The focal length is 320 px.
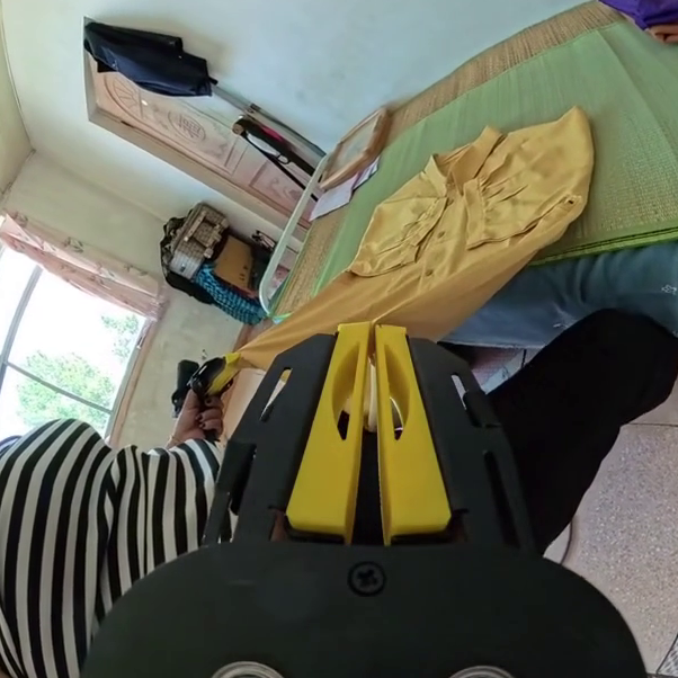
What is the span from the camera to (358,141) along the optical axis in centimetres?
124.7

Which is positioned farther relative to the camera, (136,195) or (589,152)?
(136,195)

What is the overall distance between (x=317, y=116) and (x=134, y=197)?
7.914 feet

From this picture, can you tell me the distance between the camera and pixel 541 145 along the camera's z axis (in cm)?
46.4

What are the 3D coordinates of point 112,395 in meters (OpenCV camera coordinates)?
(-2.465, 0.610, 2.931)

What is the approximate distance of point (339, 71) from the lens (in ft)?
3.606

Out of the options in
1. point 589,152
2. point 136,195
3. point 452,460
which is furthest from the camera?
point 136,195

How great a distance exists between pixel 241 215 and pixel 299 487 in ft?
9.371

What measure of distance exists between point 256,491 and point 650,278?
0.511m

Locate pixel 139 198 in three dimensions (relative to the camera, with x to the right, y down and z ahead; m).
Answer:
(-2.065, -1.398, 2.708)

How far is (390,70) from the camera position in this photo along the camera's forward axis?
1.024 m

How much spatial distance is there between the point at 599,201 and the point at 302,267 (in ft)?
3.587

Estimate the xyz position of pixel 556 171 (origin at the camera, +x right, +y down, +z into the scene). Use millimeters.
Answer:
(368, -289, 415)

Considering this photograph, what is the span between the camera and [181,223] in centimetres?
259.0

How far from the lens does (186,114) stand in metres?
1.570

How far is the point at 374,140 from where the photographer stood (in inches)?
43.48

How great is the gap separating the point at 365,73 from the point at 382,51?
0.465 feet

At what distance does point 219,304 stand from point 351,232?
2.463 metres

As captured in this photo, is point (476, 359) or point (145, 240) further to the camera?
point (145, 240)

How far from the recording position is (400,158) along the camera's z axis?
38.24 inches

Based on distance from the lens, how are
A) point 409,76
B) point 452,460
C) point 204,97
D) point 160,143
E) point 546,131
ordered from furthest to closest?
1. point 160,143
2. point 204,97
3. point 409,76
4. point 546,131
5. point 452,460

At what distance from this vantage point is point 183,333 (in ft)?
10.391
